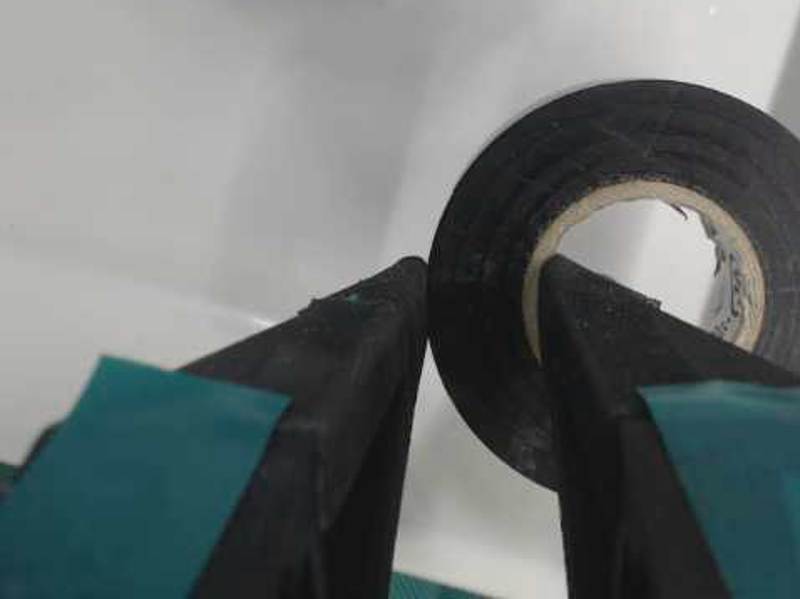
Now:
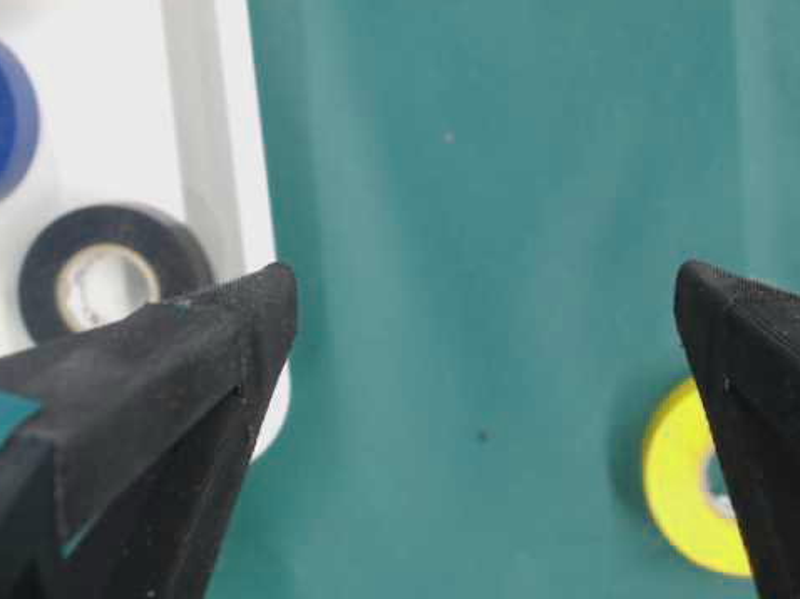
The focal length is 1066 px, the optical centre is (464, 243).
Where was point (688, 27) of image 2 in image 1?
out of view
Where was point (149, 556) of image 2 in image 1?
on the gripper
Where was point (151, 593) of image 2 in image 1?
on the gripper
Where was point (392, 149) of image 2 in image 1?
out of view
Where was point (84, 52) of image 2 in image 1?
out of view
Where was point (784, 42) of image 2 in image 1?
out of view
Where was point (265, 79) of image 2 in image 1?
out of view
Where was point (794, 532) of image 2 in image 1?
on the gripper
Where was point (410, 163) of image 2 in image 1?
out of view
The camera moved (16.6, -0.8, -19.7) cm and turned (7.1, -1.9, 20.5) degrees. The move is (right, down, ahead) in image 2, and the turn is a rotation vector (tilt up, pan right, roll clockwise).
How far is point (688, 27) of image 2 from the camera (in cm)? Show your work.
Match in image 1: out of view, so can't triangulate
Estimated depth ≈ 39.4 cm
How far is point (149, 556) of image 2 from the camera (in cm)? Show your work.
Match in image 1: it moves with the camera, so can't triangulate
Estimated depth ≈ 12.6 cm
